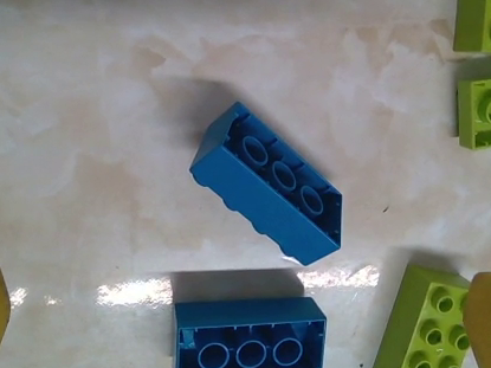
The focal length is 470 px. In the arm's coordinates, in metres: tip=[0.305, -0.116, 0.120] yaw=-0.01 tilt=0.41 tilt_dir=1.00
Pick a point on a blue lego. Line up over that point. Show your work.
Blue lego: pixel (260, 178)
Spot straight below the gripper: (179, 175)
Gap right in the image ≈ 0.026 m
Gap up in the image ≈ 0.005 m
Image right, in the arm's axes = (cos(yaw), sin(yaw)) = (cos(-0.01), sin(-0.01)) = (1.000, -0.010)
Image up, in the arm's axes = (-sin(yaw), cos(yaw)) = (0.010, 1.000)
Move = gap right × image right + gap up × image up = 0.026 × (1.000, -0.010) + 0.005 × (0.010, 1.000) = (0.026, 0.005) m
New position = tip + move = (0.305, -0.116) + (0.026, 0.005) = (0.331, -0.111) m
Length of the move = √(0.026² + 0.005²) = 0.026 m
Lined up before moving (within 0.02 m)? 0.026 ≥ 0.02, so no
